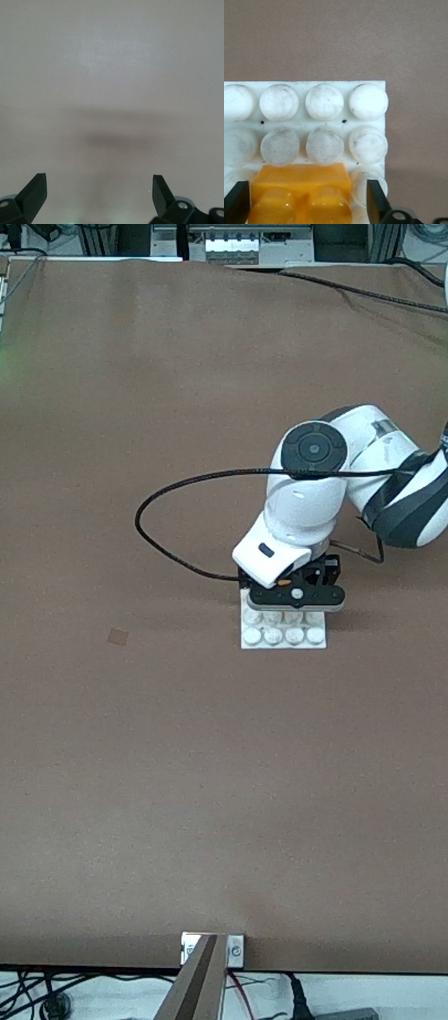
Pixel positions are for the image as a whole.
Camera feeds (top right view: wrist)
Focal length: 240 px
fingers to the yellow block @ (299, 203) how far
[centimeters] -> Roughly 2.3 centimeters.
